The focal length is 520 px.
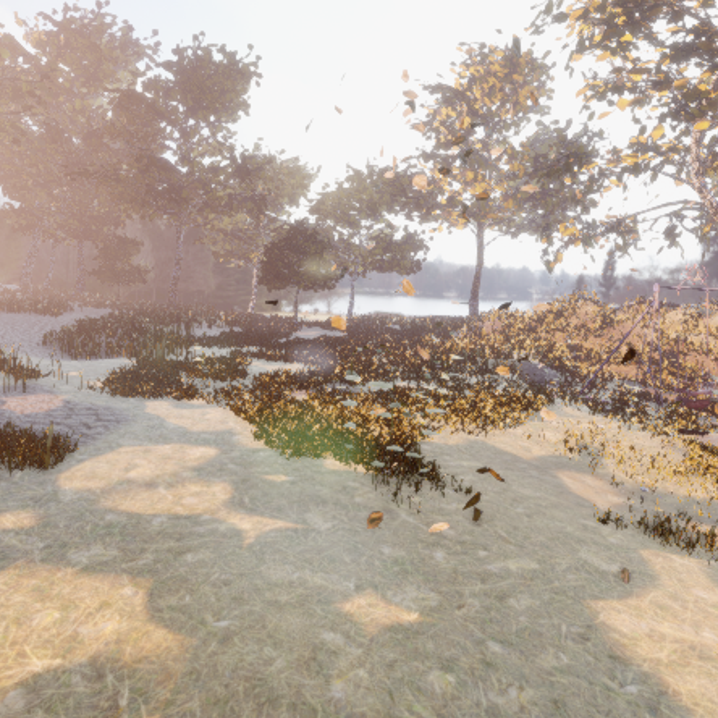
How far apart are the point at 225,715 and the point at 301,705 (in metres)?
0.81

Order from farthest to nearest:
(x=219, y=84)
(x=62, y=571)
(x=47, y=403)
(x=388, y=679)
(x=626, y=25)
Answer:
1. (x=219, y=84)
2. (x=626, y=25)
3. (x=47, y=403)
4. (x=62, y=571)
5. (x=388, y=679)

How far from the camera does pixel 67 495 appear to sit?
10071 mm

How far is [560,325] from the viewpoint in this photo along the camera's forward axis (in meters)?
43.6

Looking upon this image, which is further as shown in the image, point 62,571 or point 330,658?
point 62,571

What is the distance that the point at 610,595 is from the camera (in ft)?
29.0

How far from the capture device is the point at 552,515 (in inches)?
468

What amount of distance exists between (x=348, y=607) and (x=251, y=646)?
1.52 m

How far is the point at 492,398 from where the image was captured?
2057 centimetres

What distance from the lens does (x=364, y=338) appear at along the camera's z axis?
125 ft

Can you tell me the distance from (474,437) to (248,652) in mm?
11282

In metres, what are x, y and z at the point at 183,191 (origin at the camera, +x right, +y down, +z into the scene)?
(-16.03, -15.29, 44.48)

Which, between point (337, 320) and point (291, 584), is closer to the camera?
point (337, 320)

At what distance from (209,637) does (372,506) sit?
4.70m

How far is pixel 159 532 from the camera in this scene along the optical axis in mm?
9054

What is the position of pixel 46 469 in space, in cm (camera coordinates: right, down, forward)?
(-688, 238, 1108)

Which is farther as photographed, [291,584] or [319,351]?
[319,351]

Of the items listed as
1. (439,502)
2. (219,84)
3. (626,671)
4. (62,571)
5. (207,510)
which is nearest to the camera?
(626,671)

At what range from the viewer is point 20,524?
348 inches

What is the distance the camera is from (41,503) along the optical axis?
9.65 metres

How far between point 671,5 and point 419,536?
33.3 m

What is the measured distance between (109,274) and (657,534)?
176ft

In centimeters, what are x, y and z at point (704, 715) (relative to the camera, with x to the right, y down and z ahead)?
(382, 394, 661)
